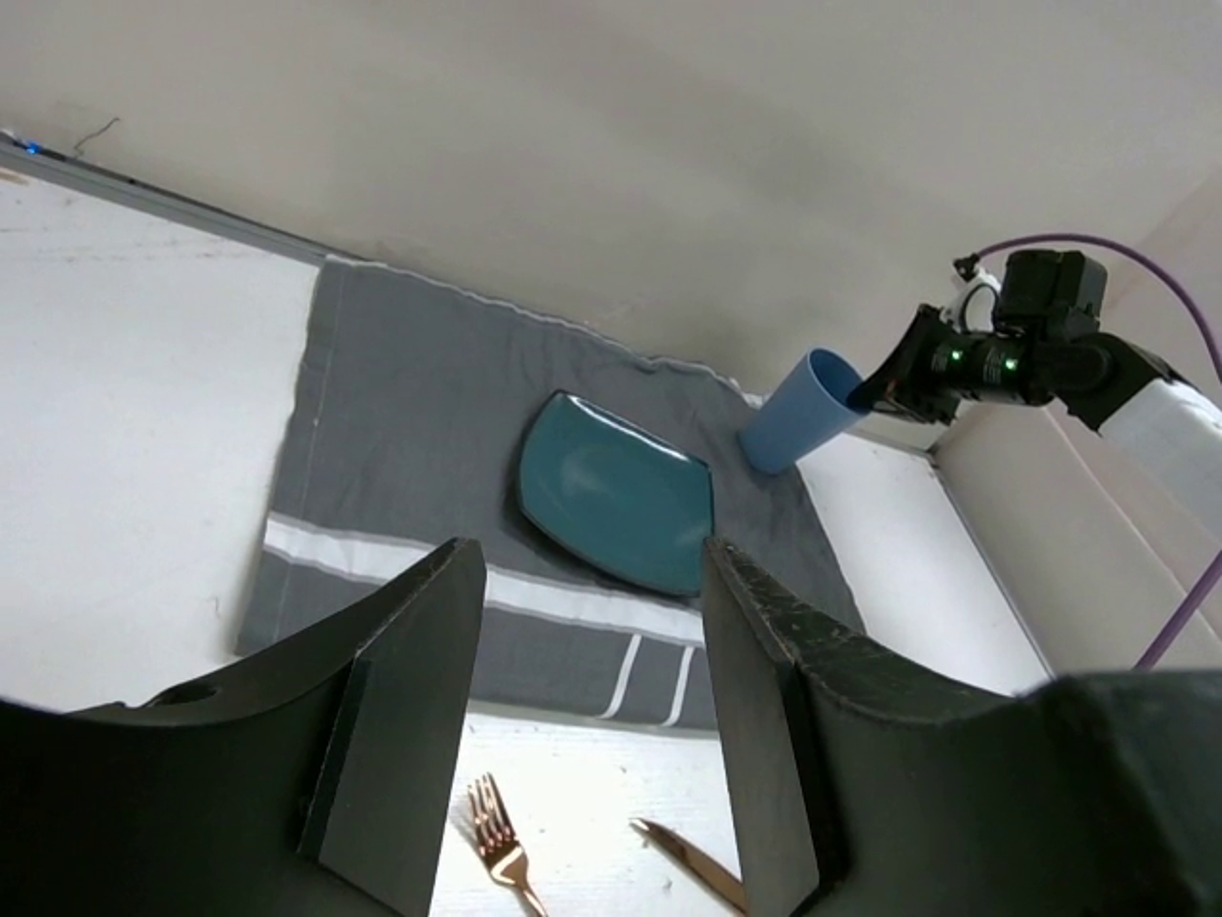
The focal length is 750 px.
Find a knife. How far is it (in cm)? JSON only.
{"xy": [718, 879], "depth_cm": 47.1}
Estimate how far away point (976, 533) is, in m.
0.981
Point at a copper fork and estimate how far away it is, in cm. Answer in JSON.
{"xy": [503, 854], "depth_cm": 41.6}
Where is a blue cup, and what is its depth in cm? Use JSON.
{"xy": [804, 411], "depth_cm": 73.2}
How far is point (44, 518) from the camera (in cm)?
41.0
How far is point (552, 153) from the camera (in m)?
0.666
